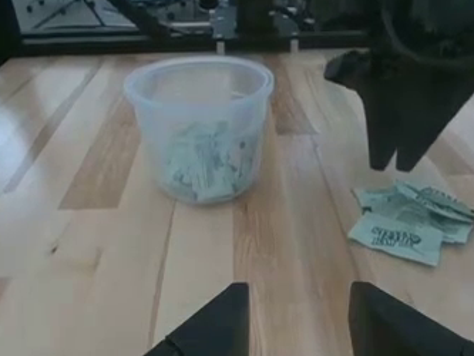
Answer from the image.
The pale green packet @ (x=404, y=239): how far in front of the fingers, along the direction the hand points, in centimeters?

Around 19.4 centimeters

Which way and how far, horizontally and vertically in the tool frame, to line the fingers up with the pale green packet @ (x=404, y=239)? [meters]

Right: 0.090 meters, down: 0.068 meters

